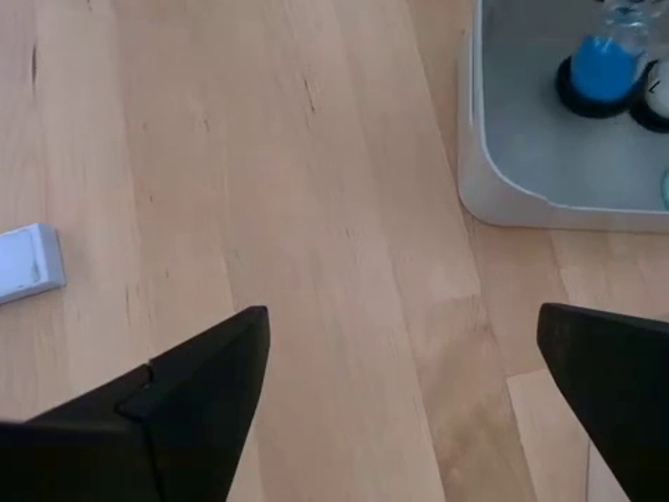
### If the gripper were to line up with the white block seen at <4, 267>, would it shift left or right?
left

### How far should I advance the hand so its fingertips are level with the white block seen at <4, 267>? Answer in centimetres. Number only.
12.8

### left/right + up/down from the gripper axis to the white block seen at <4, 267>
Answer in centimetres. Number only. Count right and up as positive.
-20.6, -3.7

